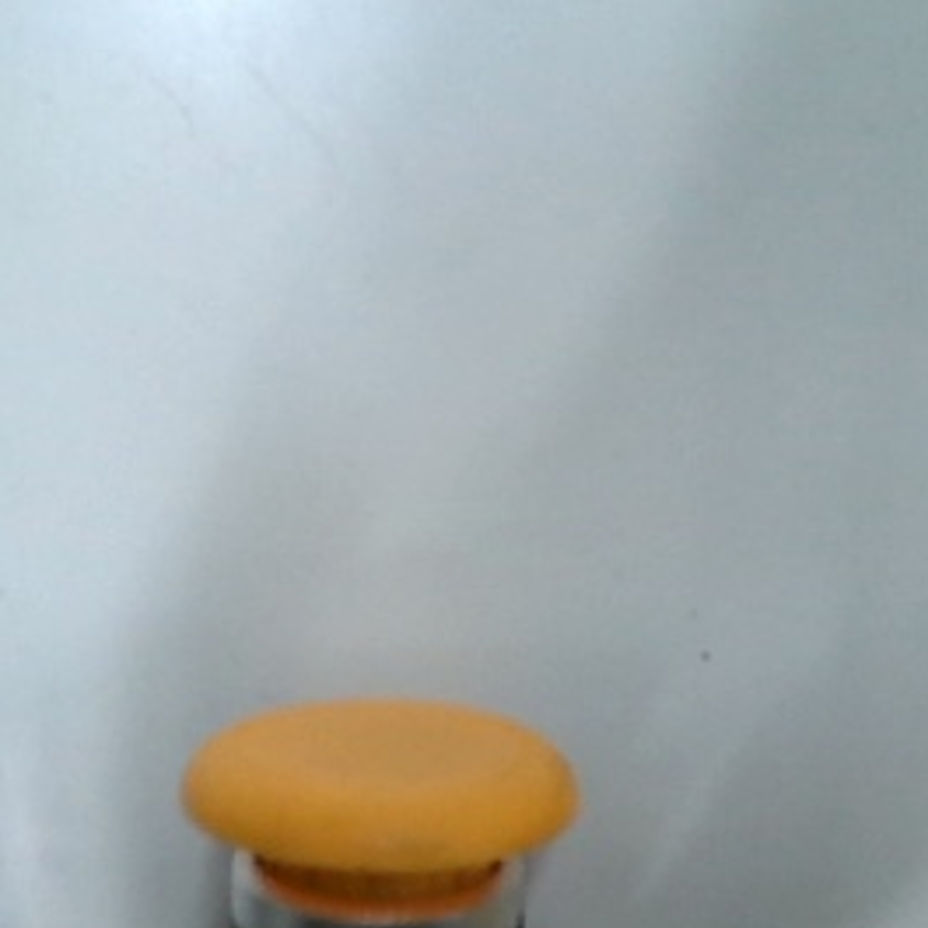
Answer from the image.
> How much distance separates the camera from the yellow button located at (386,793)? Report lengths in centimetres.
13.2
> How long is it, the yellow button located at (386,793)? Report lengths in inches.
1.5
